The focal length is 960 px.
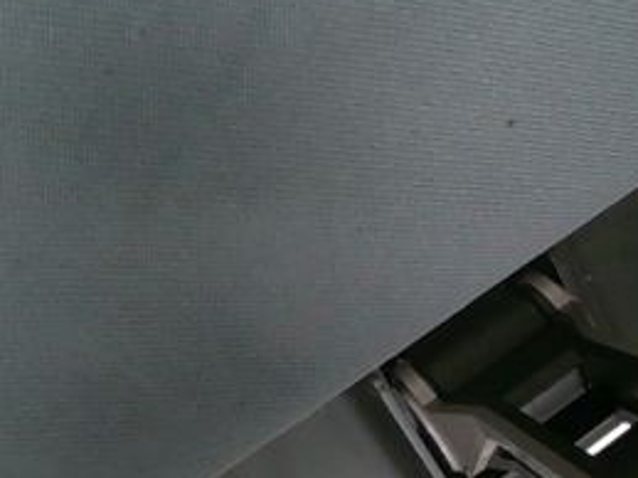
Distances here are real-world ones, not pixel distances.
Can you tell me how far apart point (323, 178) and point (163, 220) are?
0.096 ft

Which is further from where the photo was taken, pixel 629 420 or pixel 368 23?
pixel 629 420

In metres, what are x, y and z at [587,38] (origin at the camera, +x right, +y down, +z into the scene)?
(0.053, -0.039, 0.189)

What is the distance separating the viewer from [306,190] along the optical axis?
18.0 centimetres

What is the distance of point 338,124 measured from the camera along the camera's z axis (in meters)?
0.179

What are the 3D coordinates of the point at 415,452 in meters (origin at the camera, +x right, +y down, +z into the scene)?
(0.087, 0.196, 0.870)

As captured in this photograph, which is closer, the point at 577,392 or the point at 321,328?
the point at 321,328

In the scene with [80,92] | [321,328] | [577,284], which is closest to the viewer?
[80,92]

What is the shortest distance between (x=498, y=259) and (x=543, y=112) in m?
0.031

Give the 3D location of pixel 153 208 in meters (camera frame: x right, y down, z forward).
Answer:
(-0.027, -0.005, 0.173)

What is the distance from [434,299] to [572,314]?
62.7 centimetres

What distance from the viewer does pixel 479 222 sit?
192 mm

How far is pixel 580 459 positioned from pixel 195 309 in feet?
1.465

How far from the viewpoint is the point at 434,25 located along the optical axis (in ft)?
0.588

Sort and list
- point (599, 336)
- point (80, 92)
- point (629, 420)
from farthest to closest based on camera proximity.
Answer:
point (599, 336) → point (629, 420) → point (80, 92)

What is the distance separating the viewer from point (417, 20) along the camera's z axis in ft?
0.584

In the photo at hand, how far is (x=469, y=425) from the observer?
0.762m

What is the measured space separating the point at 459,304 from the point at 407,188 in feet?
0.088

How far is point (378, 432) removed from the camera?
2.816 ft

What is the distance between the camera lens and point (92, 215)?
0.171 metres

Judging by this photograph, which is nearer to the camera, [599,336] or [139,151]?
[139,151]

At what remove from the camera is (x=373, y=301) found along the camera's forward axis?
0.622 feet

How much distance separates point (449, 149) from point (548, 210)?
2.6cm
